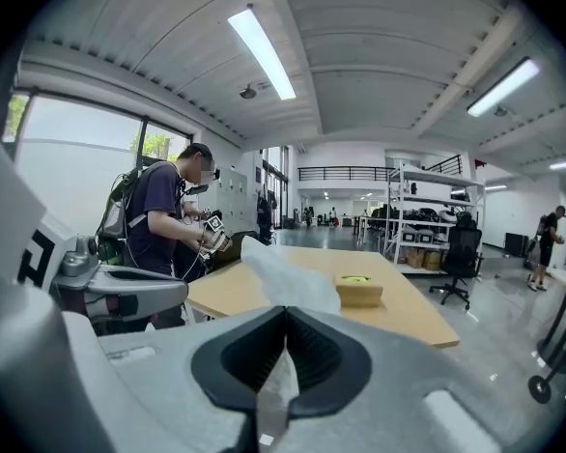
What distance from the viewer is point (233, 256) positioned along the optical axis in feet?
2.856

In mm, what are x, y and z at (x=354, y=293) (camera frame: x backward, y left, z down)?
(-408, -229, 211)

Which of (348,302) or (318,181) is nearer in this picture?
(348,302)

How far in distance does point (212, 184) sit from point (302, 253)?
179.6 centimetres

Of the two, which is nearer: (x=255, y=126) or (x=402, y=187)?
(x=402, y=187)

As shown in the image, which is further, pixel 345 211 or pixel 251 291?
pixel 345 211

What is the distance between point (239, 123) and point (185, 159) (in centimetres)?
234.0

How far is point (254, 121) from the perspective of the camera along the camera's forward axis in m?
2.423

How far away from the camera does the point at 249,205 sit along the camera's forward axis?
3.693m

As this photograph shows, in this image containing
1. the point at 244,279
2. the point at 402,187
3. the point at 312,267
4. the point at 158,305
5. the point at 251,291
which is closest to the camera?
the point at 158,305

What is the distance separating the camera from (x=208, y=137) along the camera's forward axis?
228.5 centimetres

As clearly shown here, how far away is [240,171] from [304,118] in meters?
1.808

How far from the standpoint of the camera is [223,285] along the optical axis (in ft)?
1.904

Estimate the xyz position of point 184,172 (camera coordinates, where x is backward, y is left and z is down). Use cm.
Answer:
(-75.1, 57.6, -32.3)

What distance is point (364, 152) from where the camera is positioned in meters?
4.229

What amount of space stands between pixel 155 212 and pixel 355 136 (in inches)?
126.07

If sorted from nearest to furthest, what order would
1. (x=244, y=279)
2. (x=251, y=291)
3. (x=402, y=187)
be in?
(x=251, y=291)
(x=244, y=279)
(x=402, y=187)

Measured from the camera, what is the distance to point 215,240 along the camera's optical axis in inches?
27.44

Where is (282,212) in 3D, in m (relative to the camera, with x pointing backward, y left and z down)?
(-4.846, 0.017, -0.451)

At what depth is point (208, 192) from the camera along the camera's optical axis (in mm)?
2152

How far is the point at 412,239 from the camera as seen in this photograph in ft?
6.400

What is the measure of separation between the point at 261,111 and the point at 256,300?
279.6 centimetres

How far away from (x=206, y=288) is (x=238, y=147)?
11.001ft
